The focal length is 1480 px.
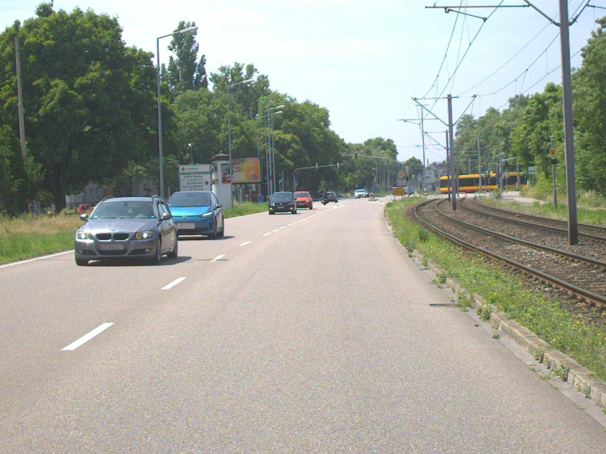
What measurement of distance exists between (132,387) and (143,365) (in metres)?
1.51

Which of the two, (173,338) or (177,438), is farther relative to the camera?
(173,338)

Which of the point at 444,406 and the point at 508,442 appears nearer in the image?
the point at 508,442

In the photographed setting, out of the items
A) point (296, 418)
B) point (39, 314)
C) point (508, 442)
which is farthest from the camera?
point (39, 314)

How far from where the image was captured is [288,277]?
81.2 ft

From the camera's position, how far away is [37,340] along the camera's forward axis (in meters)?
14.8

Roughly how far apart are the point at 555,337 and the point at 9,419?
20.4 ft

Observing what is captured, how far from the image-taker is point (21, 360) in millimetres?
13097

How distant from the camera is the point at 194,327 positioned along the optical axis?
16.1 meters

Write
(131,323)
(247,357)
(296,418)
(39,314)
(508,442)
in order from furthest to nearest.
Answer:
(39,314), (131,323), (247,357), (296,418), (508,442)

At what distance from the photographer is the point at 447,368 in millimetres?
12537

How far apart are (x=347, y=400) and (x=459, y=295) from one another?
1046 cm

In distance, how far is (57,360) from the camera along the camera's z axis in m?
13.0

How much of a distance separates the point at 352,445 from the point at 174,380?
126 inches

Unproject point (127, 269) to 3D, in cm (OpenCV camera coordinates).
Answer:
(-320, 77, 2705)

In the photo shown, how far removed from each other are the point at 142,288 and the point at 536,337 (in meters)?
8.94

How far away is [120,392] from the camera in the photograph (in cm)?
1102

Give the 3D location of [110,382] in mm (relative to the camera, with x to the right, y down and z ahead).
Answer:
(-1509, 1208, 11597)

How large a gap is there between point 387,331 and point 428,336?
672 mm

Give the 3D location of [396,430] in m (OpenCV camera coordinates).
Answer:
(0.59, 1.27, 9.31)

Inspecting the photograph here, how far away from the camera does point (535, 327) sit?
15132 millimetres

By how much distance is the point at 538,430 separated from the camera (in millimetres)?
9302
